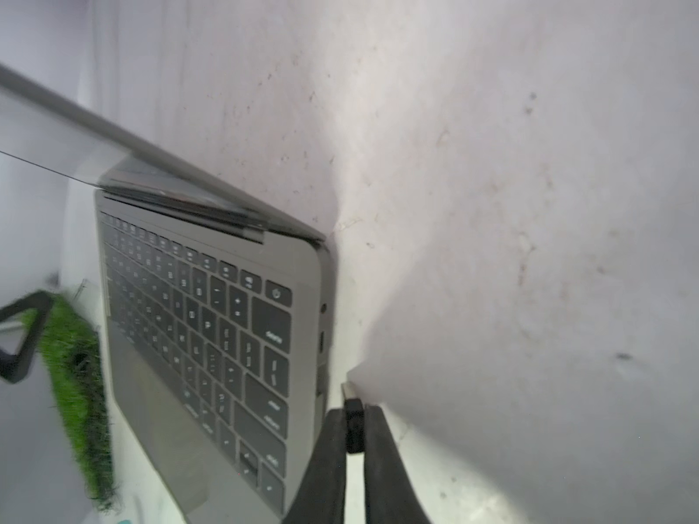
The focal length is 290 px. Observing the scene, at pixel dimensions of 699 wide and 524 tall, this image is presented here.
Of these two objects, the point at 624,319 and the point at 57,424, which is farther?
the point at 57,424

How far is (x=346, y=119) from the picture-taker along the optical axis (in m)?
0.10

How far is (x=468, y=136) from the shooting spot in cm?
7.5

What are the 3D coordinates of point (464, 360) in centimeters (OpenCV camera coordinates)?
(3.2, 2.6, 8.3)

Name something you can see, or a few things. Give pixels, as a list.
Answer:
- wireless mouse receiver (353, 423)

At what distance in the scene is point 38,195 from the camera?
1.383 ft

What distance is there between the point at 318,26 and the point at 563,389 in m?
0.12

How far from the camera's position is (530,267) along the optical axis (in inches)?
2.75

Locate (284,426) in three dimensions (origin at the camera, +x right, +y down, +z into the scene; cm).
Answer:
(-2.8, 6.7, 12.9)

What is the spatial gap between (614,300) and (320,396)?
0.10 m

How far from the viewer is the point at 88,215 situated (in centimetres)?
34.6

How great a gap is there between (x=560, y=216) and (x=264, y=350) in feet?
0.38

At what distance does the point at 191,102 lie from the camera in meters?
0.16

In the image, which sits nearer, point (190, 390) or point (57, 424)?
point (190, 390)

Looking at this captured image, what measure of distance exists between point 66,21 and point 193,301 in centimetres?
32.0

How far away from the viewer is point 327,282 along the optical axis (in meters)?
0.10

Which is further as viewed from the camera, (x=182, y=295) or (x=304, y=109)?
(x=182, y=295)

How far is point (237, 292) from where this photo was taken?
137mm
